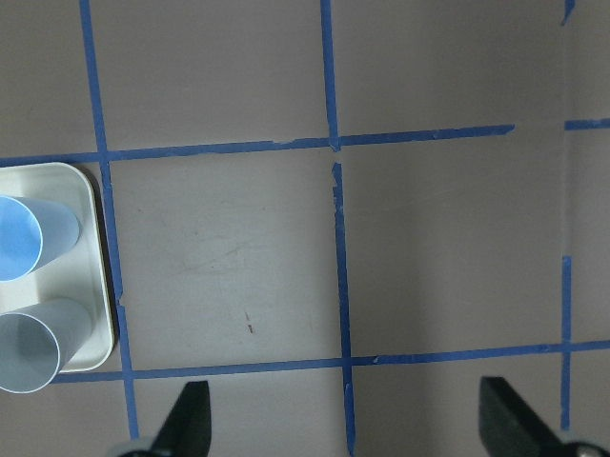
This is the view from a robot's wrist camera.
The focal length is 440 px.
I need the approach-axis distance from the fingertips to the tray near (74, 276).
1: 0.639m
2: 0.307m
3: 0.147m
2
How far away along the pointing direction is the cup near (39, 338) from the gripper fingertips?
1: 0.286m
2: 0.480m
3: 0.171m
1
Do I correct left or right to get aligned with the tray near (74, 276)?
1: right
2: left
2
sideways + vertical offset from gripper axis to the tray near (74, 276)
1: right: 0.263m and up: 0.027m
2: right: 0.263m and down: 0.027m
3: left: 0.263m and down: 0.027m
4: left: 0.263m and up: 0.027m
3
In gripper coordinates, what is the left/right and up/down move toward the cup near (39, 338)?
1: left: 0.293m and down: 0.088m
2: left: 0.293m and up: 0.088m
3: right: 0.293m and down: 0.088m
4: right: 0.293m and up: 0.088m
1
